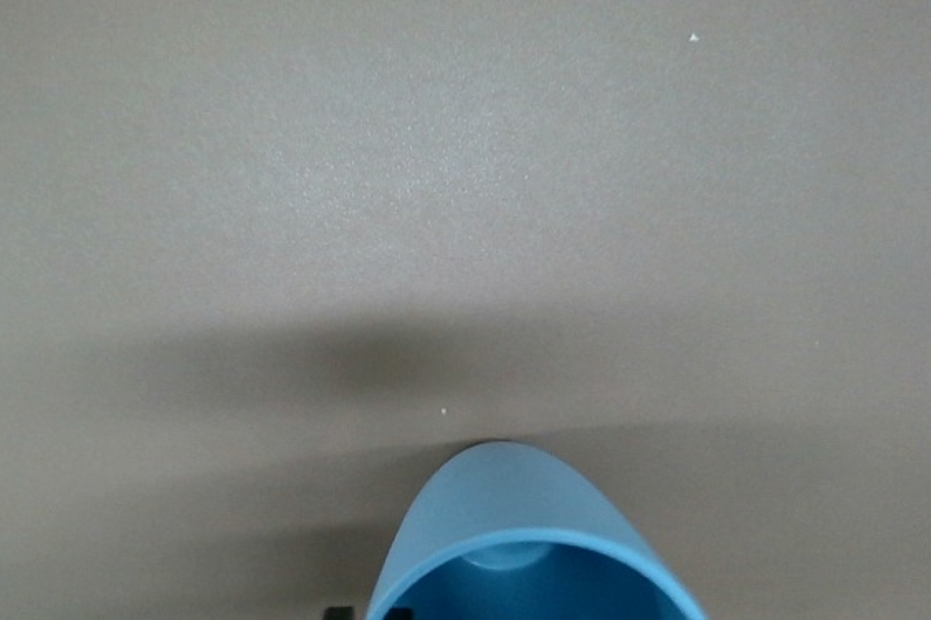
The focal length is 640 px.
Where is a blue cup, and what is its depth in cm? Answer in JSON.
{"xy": [536, 594], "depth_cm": 23.0}
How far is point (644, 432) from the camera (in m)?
0.23
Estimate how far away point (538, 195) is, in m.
0.21
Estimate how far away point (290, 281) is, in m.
0.22
